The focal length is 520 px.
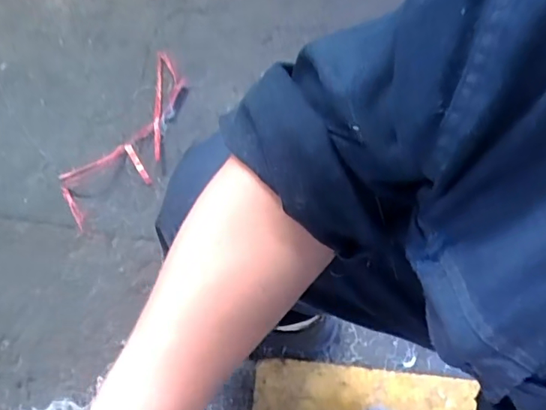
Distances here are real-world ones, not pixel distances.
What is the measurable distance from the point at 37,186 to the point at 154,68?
29.5cm

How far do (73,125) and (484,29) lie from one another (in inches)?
33.47

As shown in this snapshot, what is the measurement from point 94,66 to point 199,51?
19.6 cm

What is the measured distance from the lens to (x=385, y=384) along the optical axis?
2.523ft

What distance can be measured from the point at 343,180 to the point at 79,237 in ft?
2.225

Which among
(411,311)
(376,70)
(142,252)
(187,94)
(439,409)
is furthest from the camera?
(187,94)

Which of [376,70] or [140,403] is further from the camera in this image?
[140,403]

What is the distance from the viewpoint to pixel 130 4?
104.8 centimetres

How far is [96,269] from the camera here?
0.826 metres

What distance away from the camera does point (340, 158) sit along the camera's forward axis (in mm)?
262

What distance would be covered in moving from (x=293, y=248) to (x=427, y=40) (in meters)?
0.129

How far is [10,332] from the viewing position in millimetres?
785

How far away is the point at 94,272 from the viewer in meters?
0.824

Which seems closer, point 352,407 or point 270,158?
point 270,158

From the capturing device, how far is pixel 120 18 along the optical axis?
3.364 ft

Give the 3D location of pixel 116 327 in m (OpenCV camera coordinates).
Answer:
(-0.239, 0.187, 0.798)

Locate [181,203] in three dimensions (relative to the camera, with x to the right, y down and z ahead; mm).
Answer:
(-64, -1, 367)

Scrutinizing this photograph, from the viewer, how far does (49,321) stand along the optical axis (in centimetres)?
79.7

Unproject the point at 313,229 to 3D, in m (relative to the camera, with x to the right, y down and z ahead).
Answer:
(0.023, 0.013, 0.289)

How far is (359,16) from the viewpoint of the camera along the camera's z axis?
1.185 metres

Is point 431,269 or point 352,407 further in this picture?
point 352,407

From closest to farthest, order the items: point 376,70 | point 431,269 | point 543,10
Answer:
point 543,10 < point 376,70 < point 431,269

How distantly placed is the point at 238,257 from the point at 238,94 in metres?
0.744
